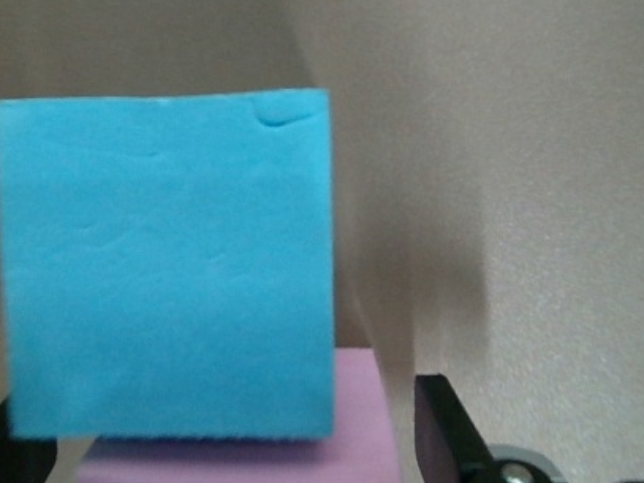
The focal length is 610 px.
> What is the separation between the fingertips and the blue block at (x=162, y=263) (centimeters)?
About 7.2 centimeters
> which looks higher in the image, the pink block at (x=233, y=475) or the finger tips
The finger tips
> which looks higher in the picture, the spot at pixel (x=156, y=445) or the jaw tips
The jaw tips
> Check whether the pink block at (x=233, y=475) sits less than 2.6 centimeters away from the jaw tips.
No
